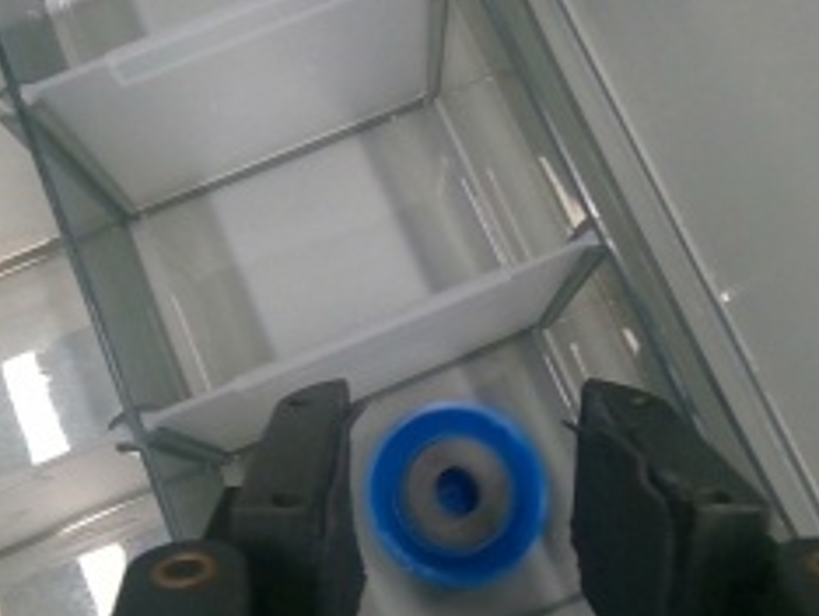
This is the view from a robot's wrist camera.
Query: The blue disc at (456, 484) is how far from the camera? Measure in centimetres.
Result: 9.7 centimetres
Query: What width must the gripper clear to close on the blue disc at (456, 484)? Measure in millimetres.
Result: 23 millimetres
